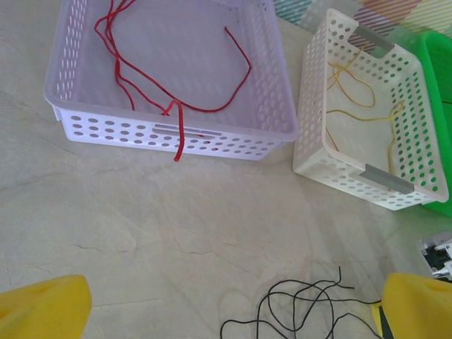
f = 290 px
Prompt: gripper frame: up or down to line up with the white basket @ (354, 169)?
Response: down

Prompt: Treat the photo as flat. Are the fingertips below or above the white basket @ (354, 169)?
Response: below

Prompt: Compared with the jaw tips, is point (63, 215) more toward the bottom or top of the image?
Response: top

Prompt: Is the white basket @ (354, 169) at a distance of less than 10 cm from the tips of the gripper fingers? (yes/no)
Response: no

